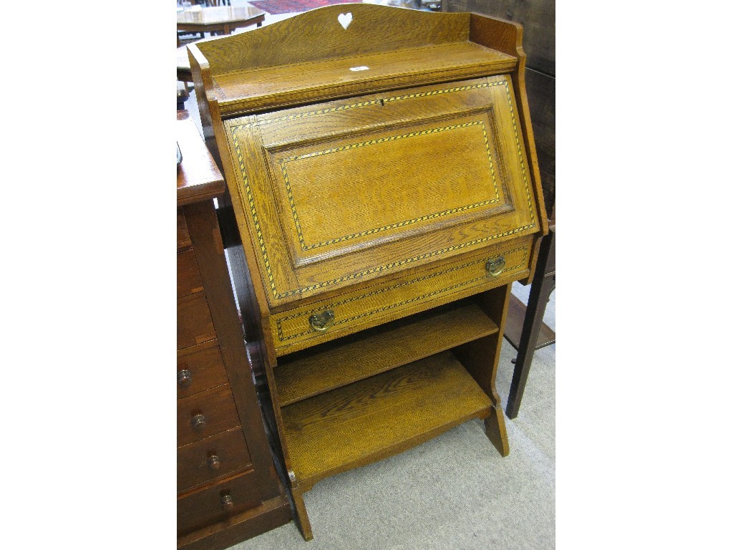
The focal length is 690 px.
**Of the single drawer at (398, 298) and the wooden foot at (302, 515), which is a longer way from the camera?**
the wooden foot

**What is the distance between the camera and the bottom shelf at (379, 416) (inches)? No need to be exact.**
~82 inches

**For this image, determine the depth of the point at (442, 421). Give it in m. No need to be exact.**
~2.08 metres

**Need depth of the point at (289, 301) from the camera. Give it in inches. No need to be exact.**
~59 inches

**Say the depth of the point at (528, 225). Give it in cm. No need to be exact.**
~171 centimetres

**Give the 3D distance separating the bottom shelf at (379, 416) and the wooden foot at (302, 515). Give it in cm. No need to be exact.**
~36 centimetres

